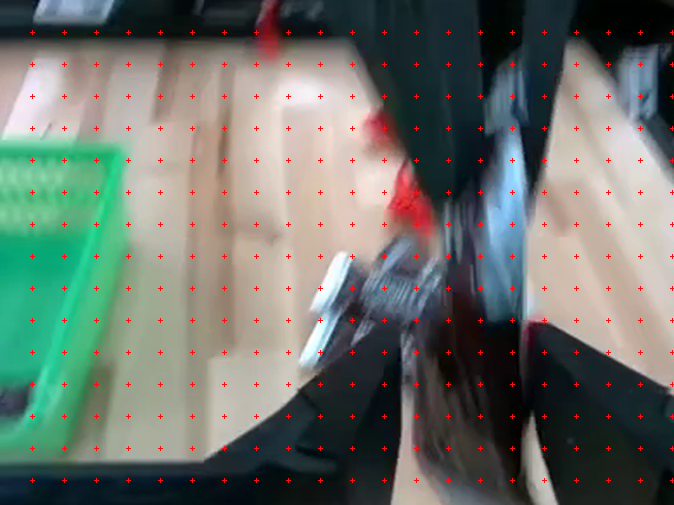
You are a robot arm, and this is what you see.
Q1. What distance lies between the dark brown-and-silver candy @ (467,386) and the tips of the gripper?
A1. 0.8 centimetres.

